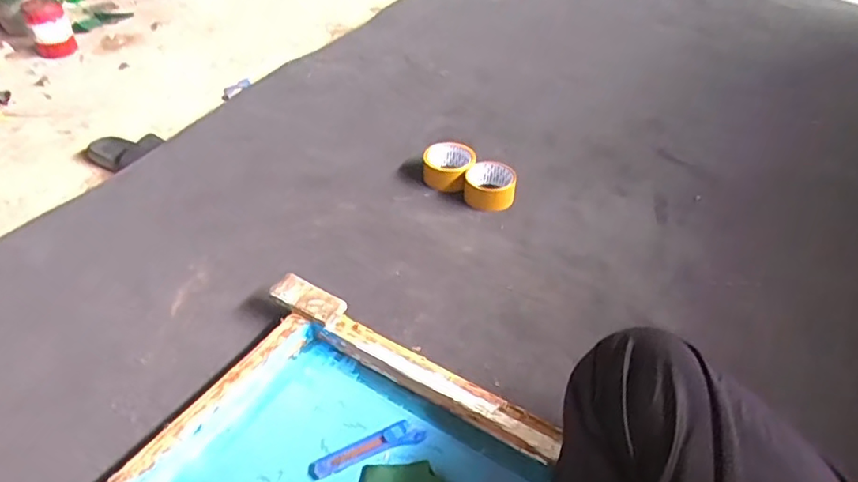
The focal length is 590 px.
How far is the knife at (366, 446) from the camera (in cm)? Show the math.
Edges: (308, 472), (424, 429)
Actual size across the line of sight ~ 14.6 cm
Size in pixels = sqrt((424 - 308)**2 + (472 - 429)**2) = 124 px
Depth = focal length * actual size / size in pixels = 590 * 14.6 / 124 = 69.5 cm
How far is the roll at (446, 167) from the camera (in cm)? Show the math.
Edges: (421, 159), (476, 159)
Actual size across the line of sight ~ 10.1 cm
Size in pixels = 476 - 421 = 55 px
Depth = focal length * actual size / size in pixels = 590 * 10.1 / 55 = 108.3 cm
